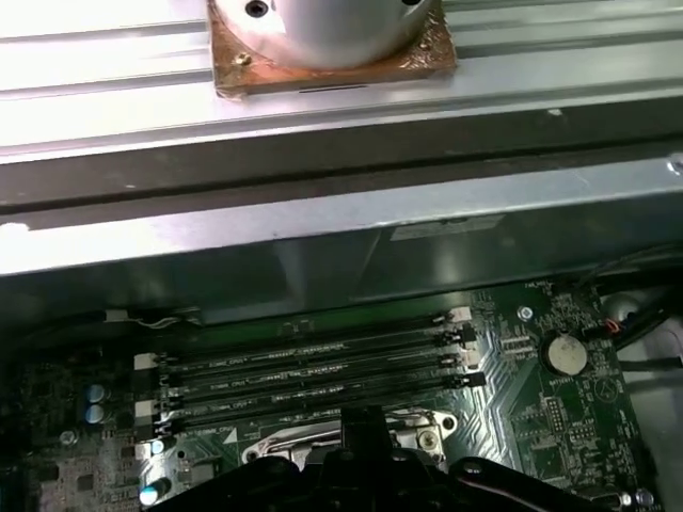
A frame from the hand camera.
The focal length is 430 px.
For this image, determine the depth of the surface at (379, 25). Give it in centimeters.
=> Around 25.1 cm
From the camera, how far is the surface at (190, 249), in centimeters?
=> Around 6.7 cm
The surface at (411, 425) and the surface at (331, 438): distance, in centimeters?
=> Around 3.8 cm
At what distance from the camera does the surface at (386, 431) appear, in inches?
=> Around 5.0 in
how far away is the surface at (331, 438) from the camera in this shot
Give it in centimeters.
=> Around 19.4 cm
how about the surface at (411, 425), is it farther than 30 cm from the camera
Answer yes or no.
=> No
